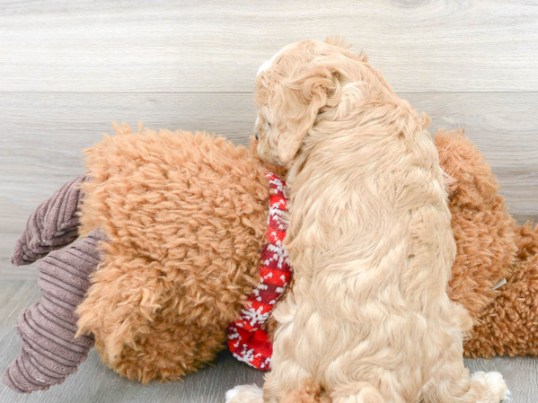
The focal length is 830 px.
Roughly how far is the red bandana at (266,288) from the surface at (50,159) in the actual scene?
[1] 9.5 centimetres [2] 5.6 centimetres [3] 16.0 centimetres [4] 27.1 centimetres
[4]
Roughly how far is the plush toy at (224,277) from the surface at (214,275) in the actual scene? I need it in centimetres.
0.8 centimetres
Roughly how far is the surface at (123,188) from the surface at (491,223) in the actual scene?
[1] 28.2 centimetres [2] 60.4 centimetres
[1]
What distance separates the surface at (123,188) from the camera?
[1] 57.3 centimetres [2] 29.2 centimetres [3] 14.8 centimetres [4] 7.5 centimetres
[1]
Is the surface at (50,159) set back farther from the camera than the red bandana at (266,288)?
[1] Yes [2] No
[1]
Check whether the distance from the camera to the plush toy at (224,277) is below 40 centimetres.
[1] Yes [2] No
[2]
